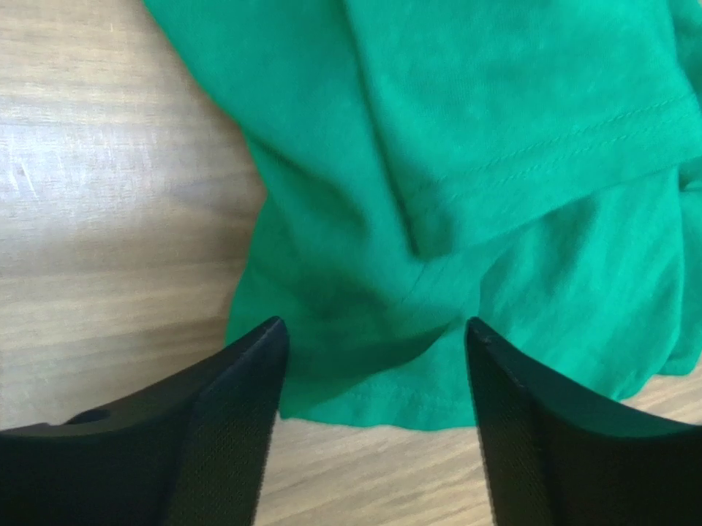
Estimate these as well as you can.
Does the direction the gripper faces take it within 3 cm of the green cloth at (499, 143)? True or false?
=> False
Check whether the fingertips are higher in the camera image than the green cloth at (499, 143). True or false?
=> False
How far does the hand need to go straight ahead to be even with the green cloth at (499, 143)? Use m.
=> About 0.039 m
